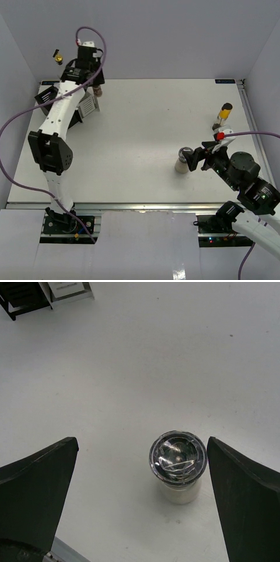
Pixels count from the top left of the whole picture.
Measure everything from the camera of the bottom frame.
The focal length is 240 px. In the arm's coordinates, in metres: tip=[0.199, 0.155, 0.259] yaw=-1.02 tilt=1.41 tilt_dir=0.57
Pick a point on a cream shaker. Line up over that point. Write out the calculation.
Cream shaker: at (178, 464)
Going straight down, the gripper lands at: (168, 509)
Gap right in the picture ~ 0.020 m
Gap up in the picture ~ 0.027 m
Picture right, in the arm's axes = (cos(yaw), sin(yaw)) = (cos(-1.02), sin(-1.02)) = (0.523, -0.852)
Picture up, in the arm's axes = (-sin(yaw), cos(yaw)) = (0.852, 0.523)
Move = gap right * picture right + gap up * picture up = 0.020 * (0.523, -0.852) + 0.027 * (0.852, 0.523) = (0.033, -0.003) m
Goal = tip + move = (0.199, 0.155) + (0.033, -0.003) = (0.232, 0.152) m
Length of the move = sqrt(0.033**2 + (-0.003)**2) = 0.033 m
Already lined up (within 0.02 m)? 0.033 >= 0.02, so no
